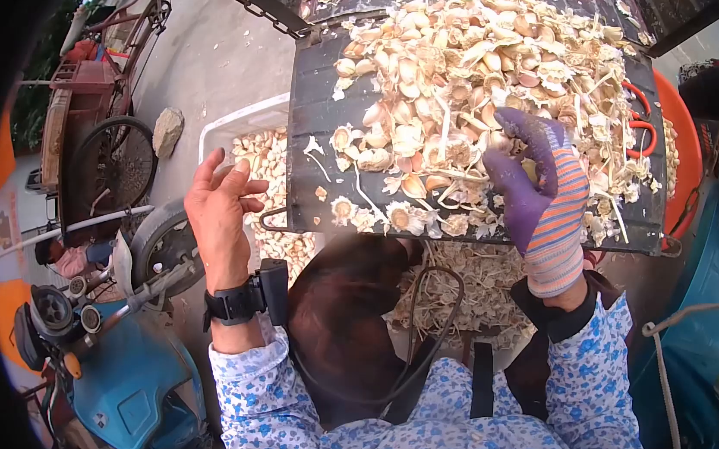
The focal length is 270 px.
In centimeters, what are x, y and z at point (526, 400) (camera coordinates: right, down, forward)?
(23.2, 25.2, 25.9)

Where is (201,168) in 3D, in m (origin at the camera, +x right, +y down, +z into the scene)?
(-0.172, -0.061, 0.246)

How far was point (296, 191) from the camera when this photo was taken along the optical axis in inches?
13.82

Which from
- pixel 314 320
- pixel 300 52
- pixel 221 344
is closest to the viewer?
pixel 221 344

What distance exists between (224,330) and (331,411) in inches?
9.49

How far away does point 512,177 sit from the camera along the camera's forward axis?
0.554ft

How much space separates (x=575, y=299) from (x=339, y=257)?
1.070 feet

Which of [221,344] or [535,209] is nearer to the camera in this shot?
[535,209]

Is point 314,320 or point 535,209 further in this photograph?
point 314,320

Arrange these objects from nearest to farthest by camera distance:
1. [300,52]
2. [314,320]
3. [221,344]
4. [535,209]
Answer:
1. [535,209]
2. [221,344]
3. [314,320]
4. [300,52]

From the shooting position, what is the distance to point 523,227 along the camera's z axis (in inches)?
6.29

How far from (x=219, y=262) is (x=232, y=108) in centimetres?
93.9

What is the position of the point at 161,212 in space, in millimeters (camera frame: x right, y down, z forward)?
(-588, -42, 622)

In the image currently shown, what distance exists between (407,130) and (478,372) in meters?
0.356

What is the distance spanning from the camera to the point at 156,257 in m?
0.717

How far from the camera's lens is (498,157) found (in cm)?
18.1

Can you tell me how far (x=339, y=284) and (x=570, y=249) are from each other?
261mm

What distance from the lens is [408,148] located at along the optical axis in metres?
0.269

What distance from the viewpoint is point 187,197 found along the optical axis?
228mm

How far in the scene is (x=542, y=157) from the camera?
0.143 m

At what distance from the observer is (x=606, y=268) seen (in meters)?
0.519

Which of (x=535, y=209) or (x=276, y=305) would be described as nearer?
(x=535, y=209)

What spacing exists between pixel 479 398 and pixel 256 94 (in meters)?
1.103
